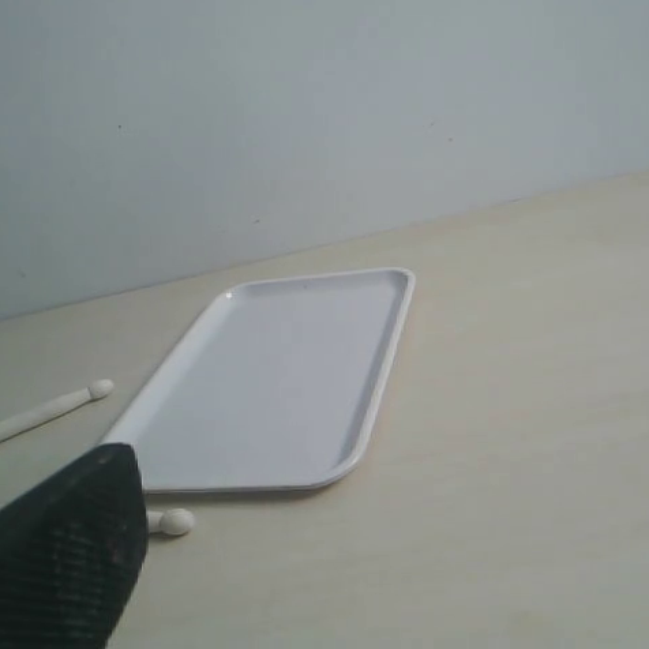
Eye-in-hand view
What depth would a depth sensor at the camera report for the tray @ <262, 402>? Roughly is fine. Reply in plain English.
It's roughly 49 centimeters from the lens.
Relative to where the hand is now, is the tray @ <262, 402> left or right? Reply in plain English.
Left, as far as I can tell.
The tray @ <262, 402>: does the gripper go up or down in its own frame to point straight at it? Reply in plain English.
The gripper should go down.
